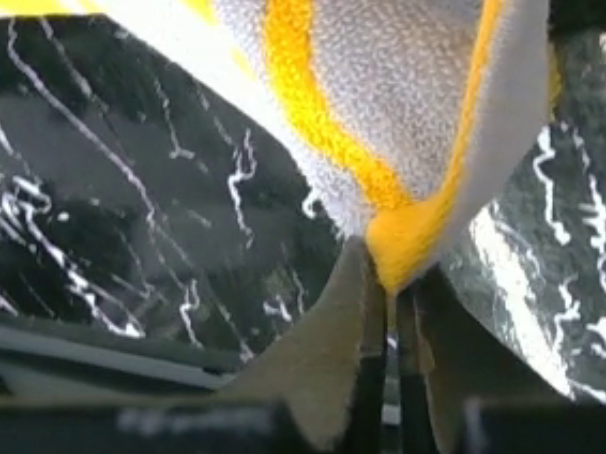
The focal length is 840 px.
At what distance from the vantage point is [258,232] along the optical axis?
0.256 metres

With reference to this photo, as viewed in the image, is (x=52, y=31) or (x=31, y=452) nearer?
(x=31, y=452)

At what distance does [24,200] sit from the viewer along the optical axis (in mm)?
330

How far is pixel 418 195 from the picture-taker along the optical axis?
0.450 feet

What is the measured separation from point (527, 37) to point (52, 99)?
18.2 cm

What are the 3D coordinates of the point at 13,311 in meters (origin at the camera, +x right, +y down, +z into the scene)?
(-0.135, 0.039, 0.421)

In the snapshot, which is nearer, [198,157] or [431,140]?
[431,140]

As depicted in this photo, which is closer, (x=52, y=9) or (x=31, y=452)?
(x=31, y=452)

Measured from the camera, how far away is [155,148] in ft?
0.837

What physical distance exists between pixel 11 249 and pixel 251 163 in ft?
0.572

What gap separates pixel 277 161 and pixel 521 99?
0.105 metres

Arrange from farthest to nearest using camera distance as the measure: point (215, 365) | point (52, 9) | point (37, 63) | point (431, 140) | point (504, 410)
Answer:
point (215, 365) > point (37, 63) > point (52, 9) > point (431, 140) > point (504, 410)

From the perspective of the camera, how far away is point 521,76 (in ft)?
0.421

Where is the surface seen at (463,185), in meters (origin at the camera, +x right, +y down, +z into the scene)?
(0.025, -0.007, 0.130)

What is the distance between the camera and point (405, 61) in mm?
133

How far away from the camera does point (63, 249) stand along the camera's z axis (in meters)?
0.342

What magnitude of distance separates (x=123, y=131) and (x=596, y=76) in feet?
0.498

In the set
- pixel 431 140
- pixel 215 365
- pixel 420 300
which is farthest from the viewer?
pixel 215 365

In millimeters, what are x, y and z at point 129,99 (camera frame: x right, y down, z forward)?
(-49, -37, 246)

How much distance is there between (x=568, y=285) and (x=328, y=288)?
0.101 metres

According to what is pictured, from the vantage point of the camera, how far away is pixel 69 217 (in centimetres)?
31.9

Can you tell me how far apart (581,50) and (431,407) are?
0.100 meters

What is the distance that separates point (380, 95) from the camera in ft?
0.443
